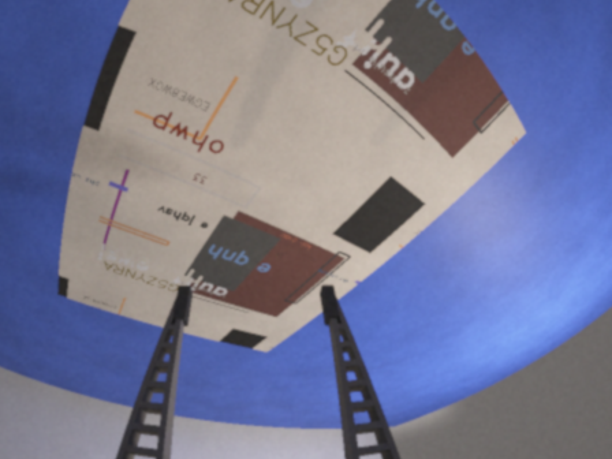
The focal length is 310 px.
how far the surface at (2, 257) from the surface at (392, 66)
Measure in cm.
28.5 cm or so.
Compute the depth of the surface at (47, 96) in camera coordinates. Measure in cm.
10.0 cm, roughly.
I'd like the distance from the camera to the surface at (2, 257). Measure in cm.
15.3 cm, roughly.
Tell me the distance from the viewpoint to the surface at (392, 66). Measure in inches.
5.0 in.
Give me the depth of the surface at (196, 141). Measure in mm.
Looks like 138 mm.
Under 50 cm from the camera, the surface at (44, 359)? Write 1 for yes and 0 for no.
1
